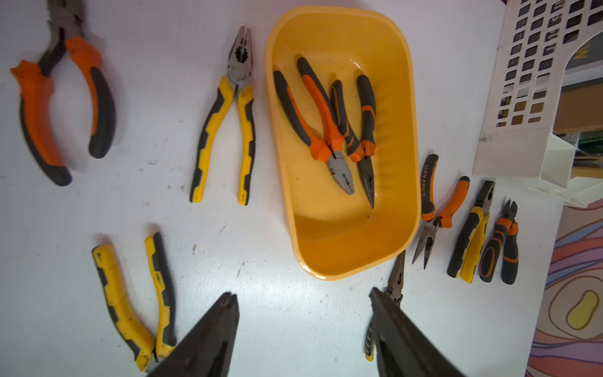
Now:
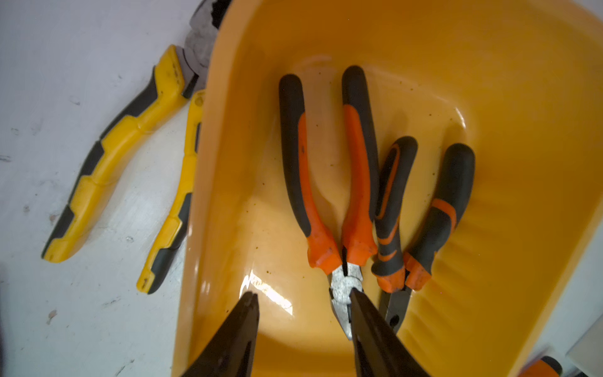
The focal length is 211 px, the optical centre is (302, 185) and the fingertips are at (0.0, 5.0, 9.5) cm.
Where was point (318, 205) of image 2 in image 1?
[309, 128]
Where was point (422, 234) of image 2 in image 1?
[364, 127]
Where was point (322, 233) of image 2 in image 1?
[316, 139]
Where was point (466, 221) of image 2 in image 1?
[378, 110]
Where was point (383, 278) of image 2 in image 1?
[353, 154]
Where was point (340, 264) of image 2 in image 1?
[330, 153]
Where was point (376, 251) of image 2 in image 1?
[344, 142]
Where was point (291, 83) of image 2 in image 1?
[278, 72]
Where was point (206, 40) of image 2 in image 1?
[237, 68]
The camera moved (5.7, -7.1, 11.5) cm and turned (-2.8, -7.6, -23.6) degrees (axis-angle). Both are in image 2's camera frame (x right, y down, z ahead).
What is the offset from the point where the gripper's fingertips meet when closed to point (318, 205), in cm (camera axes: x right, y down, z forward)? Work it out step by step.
Same point in image 1: (309, 128)
Lens distortion: small, but non-square pixels can throw off triangulation
Depth by eye ≈ 13.7 cm
Right of the camera = (x - centre x) × depth / focal length = (318 - 302) × 13.7 / 211 = 1.0 cm
Down from the camera = (y - centre y) × depth / focal length = (205 - 185) × 13.7 / 211 = 1.3 cm
From the fingertips = (right, down, depth) - fingertips = (1.0, 1.3, 13.7) - (0.0, 5.0, 9.5) = (1.0, -3.7, 4.2) cm
If I closed now, would that point be between the fingertips? no
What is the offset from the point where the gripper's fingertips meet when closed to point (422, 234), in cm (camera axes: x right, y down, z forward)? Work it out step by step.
Same point in image 1: (364, 127)
Lens distortion: small, but non-square pixels can throw off triangulation
Depth by eye ≈ 14.4 cm
Right of the camera ≈ 8.2 cm
Down from the camera ≈ 3.1 cm
From the fingertips = (right, down, depth) - fingertips = (8.2, 3.1, 14.4) - (0.0, 5.0, 9.5) = (8.2, -1.9, 4.9) cm
If I closed now, would that point be between the fingertips? no
